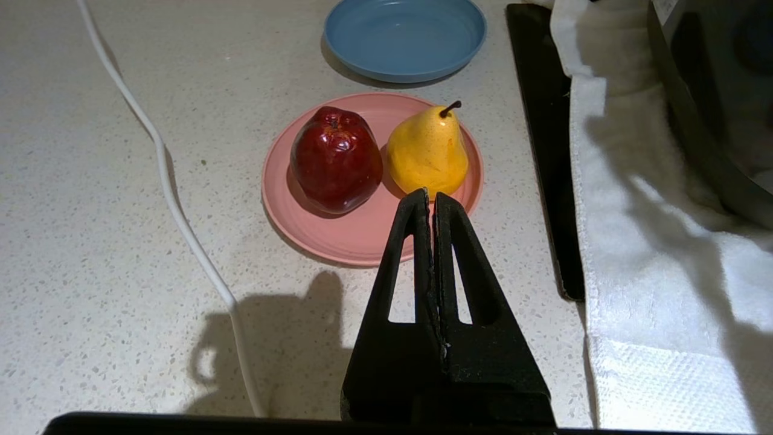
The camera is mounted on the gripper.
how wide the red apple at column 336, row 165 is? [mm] 61
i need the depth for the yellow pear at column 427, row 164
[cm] 28.5
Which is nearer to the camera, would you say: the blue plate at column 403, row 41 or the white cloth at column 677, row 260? white cloth
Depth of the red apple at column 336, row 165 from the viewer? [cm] 26.4
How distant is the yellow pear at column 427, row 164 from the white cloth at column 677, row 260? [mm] 209
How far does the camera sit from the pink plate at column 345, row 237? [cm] 30.3
